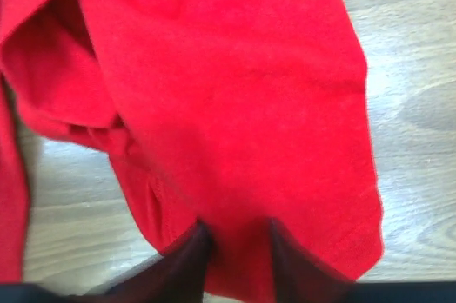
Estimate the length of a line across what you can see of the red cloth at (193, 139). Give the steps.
Real span ≈ 14.5 cm
Edge pixels: (61, 139), (369, 139)
Span in pixels = 369 - 61 = 308 px
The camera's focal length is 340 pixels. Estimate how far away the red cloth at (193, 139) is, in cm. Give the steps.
Depth = focal length · real span / span in pixels = 340 · 14.5 / 308 = 16.0 cm
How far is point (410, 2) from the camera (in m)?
0.168
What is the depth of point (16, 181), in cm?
17.0
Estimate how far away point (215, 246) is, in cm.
16.0
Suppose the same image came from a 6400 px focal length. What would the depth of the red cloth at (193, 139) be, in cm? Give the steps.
Depth = focal length · real span / span in pixels = 6400 · 14.5 / 308 = 301.3 cm
